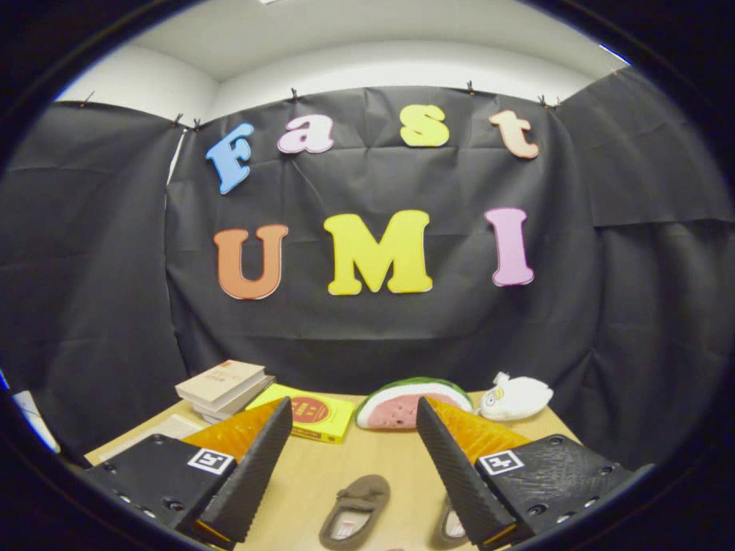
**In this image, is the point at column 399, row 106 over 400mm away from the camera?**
yes

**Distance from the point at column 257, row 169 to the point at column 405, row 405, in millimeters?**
About 1081mm.

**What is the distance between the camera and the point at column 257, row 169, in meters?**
Close to 0.910m.

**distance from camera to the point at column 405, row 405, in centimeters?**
The point at column 405, row 405 sits about 53.6cm away.

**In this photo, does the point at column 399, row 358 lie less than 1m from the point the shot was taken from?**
yes

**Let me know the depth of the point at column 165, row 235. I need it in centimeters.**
Estimated at 89.5cm.

